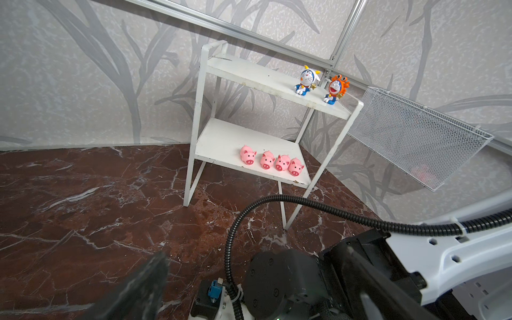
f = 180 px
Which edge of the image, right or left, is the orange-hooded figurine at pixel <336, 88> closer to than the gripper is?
Right

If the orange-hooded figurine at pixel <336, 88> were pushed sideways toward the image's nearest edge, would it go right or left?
Right

